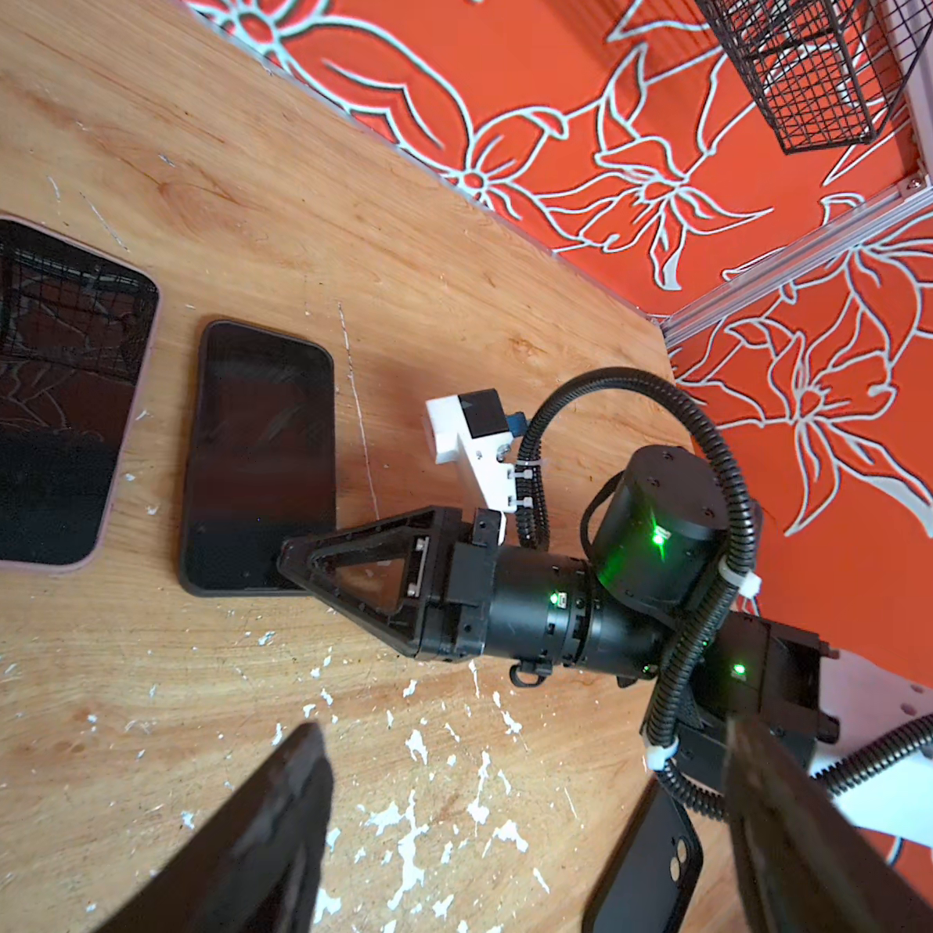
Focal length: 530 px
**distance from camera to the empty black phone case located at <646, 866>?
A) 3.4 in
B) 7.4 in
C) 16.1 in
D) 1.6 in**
C) 16.1 in

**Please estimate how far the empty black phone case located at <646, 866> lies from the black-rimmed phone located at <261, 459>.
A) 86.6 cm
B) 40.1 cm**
B) 40.1 cm

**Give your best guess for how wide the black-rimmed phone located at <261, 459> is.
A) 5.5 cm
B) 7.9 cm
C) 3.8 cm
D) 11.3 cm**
B) 7.9 cm

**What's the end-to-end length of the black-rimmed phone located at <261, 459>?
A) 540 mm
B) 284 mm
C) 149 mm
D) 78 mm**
C) 149 mm

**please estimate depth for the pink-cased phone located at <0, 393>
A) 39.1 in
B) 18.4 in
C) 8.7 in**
C) 8.7 in

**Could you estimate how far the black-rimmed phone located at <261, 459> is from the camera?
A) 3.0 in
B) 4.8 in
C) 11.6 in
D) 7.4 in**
C) 11.6 in

